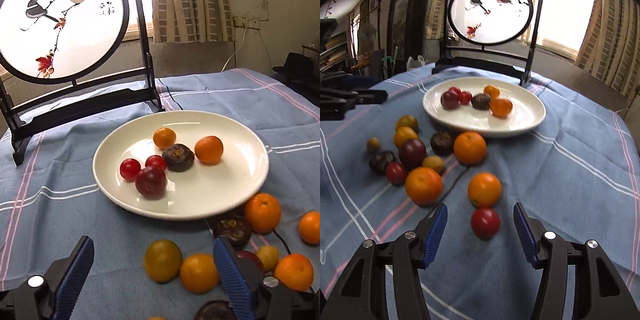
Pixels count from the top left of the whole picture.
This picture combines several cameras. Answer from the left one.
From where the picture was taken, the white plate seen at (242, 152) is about 31.4 cm away.
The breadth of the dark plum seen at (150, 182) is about 3.8 cm.
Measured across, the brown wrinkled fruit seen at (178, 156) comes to 4.2 cm.
